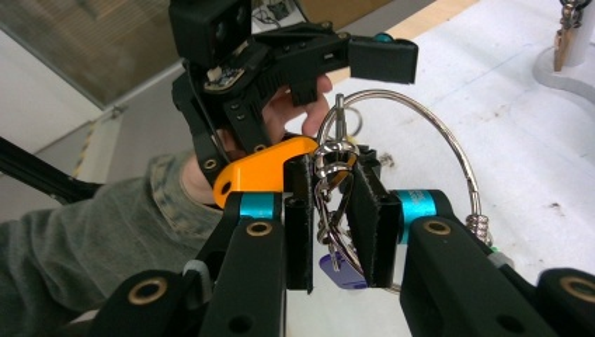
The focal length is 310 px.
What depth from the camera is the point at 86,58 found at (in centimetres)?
237.2

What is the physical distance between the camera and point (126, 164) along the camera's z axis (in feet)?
6.601

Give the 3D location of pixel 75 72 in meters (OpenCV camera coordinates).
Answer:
(-1.788, -0.770, 2.435)

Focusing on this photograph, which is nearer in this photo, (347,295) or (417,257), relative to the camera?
(417,257)

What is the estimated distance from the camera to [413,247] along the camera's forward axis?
0.069m

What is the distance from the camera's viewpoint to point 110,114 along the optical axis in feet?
8.764

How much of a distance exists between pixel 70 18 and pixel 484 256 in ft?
9.459

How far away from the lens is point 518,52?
364mm

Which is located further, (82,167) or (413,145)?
(82,167)

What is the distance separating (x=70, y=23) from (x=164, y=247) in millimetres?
2662

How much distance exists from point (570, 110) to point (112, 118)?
2953 mm

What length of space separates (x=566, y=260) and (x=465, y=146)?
13.3 cm

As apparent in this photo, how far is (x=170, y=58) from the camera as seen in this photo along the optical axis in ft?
8.242

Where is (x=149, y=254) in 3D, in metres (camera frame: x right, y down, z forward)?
(-0.142, 0.083, 0.292)

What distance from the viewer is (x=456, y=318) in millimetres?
50

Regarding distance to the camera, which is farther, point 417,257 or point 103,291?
point 103,291

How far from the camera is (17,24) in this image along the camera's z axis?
2.131m

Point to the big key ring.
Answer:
[448,150]

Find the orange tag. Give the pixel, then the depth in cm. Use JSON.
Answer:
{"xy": [263, 169], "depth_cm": 12.9}
